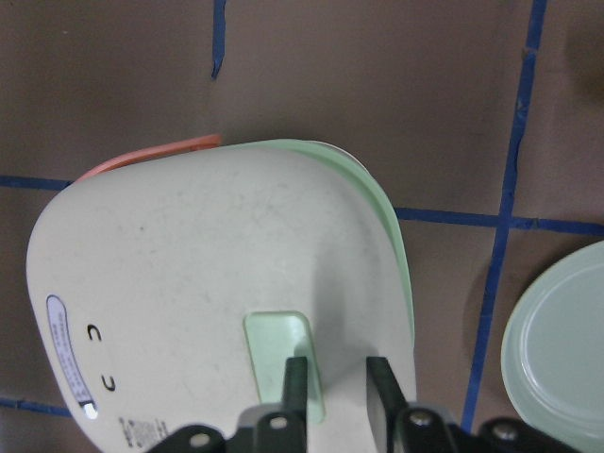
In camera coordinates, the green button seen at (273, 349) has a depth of 18 cm.
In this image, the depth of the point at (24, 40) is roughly 37 cm.
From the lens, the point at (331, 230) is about 17 cm away.
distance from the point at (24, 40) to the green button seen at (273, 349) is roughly 37 cm
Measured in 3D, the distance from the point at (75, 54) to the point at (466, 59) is 32 cm.
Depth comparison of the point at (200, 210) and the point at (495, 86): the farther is the point at (495, 86).
